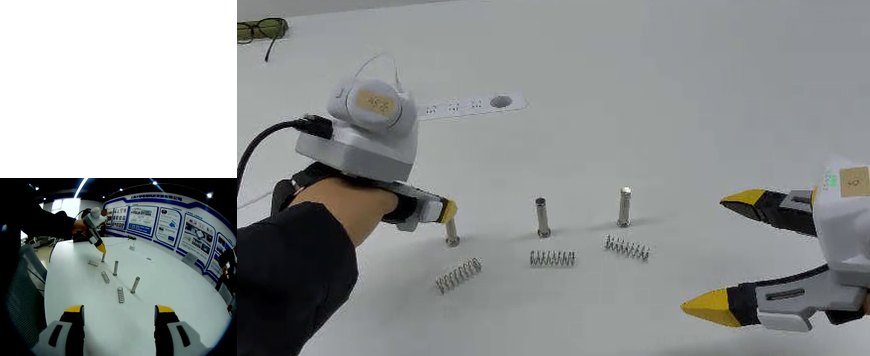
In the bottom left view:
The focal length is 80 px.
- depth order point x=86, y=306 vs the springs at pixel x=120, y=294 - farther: springs at pixel x=120, y=294
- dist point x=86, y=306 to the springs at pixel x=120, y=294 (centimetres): 9.9
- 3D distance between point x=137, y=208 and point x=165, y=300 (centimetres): 300.4
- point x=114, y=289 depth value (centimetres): 23.6
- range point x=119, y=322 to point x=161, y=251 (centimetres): 94.2
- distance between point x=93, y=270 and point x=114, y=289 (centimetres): 12.4
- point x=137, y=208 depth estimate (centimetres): 210.1
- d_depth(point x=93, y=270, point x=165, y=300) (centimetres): 8.0
